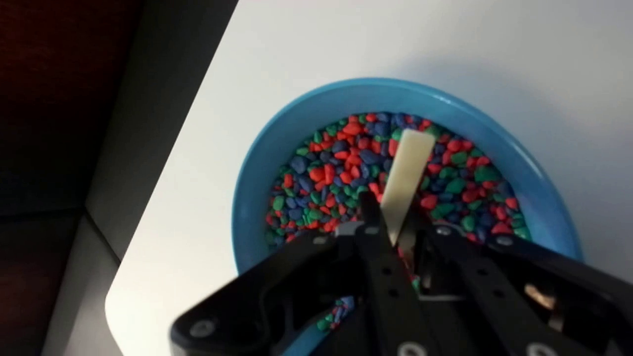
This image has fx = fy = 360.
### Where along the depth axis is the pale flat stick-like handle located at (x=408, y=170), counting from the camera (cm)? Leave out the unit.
14.1

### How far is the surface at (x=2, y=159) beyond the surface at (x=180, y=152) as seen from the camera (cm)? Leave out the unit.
47.2

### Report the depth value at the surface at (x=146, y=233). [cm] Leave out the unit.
40.8

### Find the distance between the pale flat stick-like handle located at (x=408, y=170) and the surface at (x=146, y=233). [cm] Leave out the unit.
35.8

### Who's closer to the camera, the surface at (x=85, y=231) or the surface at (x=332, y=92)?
surface at (x=332, y=92)

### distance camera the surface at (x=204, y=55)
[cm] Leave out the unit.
69.5

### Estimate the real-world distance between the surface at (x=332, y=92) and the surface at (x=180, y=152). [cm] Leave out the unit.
22.9

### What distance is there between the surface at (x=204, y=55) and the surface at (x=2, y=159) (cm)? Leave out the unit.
54.8

